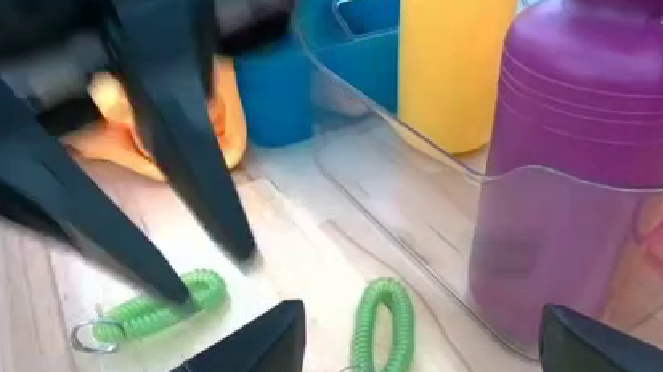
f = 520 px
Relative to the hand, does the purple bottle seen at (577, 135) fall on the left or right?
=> right
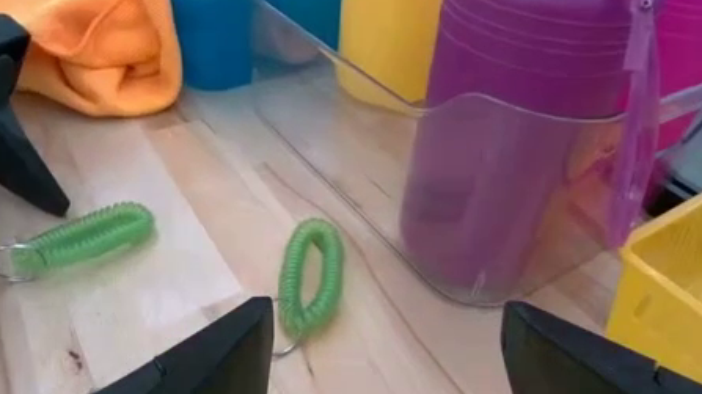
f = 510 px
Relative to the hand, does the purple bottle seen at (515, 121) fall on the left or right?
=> right
